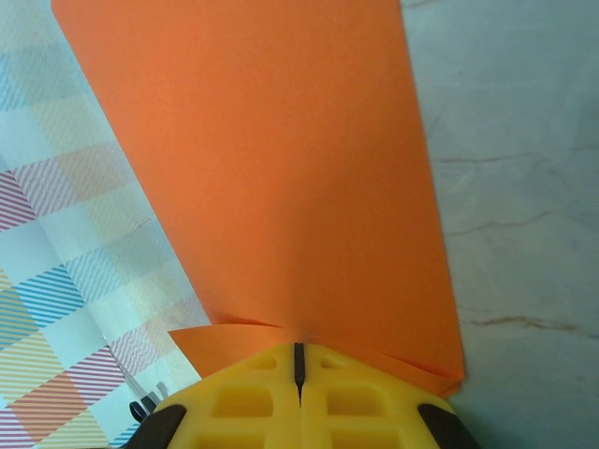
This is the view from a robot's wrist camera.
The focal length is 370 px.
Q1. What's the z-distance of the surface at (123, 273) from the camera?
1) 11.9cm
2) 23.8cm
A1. 2

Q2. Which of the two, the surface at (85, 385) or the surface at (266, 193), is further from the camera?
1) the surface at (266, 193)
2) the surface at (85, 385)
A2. 2

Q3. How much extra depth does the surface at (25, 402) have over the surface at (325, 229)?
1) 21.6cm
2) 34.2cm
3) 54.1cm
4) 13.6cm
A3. 3

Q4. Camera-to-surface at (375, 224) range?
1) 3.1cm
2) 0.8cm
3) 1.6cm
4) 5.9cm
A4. 4

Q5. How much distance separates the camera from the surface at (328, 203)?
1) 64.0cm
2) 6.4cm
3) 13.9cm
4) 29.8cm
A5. 2

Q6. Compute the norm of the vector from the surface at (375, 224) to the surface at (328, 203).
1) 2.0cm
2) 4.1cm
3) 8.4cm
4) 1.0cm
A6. 4

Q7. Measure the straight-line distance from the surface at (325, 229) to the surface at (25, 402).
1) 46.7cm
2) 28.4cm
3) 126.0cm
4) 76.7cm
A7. 4

